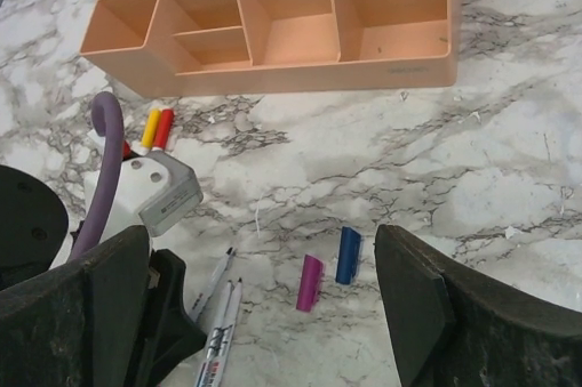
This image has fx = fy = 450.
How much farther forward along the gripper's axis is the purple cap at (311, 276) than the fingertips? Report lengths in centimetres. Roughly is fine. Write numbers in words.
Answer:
Eight centimetres.
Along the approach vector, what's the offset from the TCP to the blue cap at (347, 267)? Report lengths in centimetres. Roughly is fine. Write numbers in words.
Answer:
Eight centimetres.
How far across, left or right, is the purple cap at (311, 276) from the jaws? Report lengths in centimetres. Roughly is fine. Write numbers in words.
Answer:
Right by three centimetres.
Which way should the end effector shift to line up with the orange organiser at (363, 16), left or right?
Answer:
Right.
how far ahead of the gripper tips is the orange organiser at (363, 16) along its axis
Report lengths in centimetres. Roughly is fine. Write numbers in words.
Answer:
Twenty-seven centimetres.
